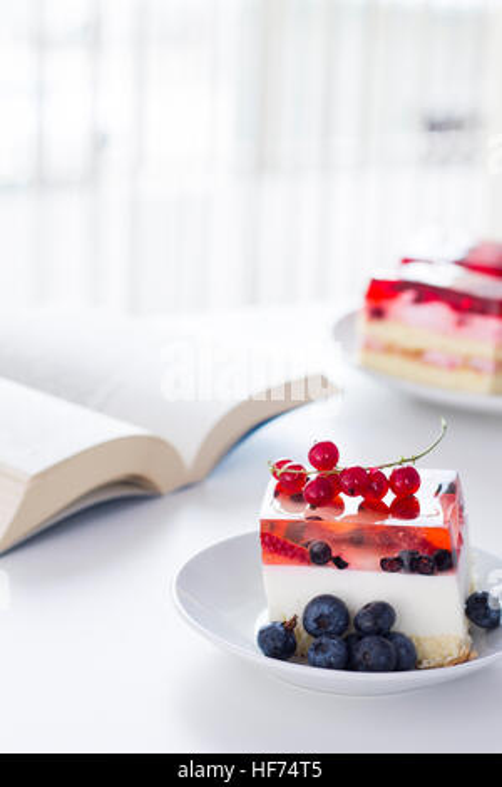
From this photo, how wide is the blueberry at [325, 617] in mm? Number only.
15

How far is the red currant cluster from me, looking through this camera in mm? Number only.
629

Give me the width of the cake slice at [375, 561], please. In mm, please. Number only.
73

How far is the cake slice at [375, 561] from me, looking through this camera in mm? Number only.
622

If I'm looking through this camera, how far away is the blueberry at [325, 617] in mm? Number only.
619

